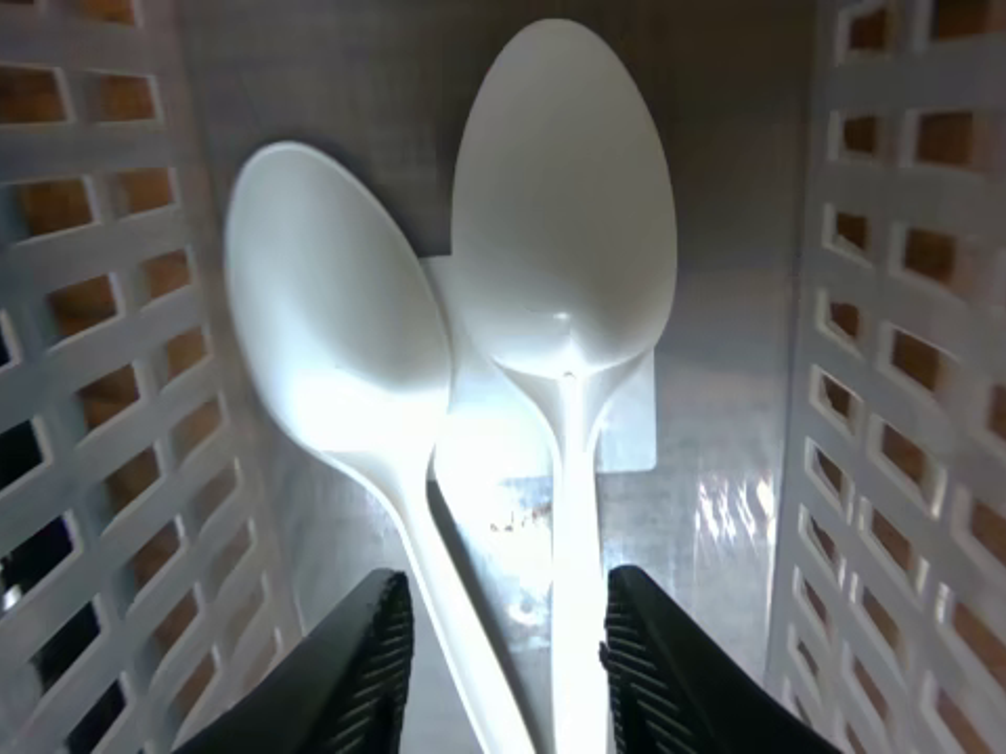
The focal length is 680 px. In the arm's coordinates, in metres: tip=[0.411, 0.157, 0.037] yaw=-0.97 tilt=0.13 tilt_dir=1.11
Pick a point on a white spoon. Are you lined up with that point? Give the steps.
White spoon: pixel (338, 321)
Where the gripper would land: (511, 478)
Offset right in the picture: about -0.033 m
Offset up in the picture: about 0.032 m
Picture right, in the arm's axes = (cos(yaw), sin(yaw)) = (cos(-0.97), sin(-0.97)) = (0.565, -0.825)
Picture up, in the arm's axes = (-sin(yaw), cos(yaw)) = (0.825, 0.565)
Move = offset right * picture right + offset up * picture up = -0.033 * (0.565, -0.825) + 0.032 * (0.825, 0.565) = (0.008, 0.045) m
Target = tip + move = (0.411, 0.157) + (0.008, 0.045) = (0.419, 0.202) m
Length of the move = sqrt(0.008^2 + 0.045^2) = 0.046 m
Lined up (within 0.02 m)? 0.046 >= 0.02, so no
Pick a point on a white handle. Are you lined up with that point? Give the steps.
White handle: pixel (472, 660)
Where the gripper would land: (511, 478)
Offset right in the picture: about -0.008 m
Offset up in the picture: about -0.045 m
Picture right, in the arm's axes = (cos(yaw), sin(yaw)) = (cos(-0.97), sin(-0.97)) = (0.565, -0.825)
Picture up, in the arm's axes = (-sin(yaw), cos(yaw)) = (0.825, 0.565)
Move = offset right * picture right + offset up * picture up = -0.008 * (0.565, -0.825) + (-0.045) * (0.825, 0.565) = (-0.042, -0.019) m
Target = tip + move = (0.411, 0.157) + (-0.042, -0.019) = (0.369, 0.138) m
Length of the move = sqrt((-0.042)^2 + (-0.019)^2) = 0.046 m
Lined up (within 0.02 m)? 0.046 >= 0.02, so no
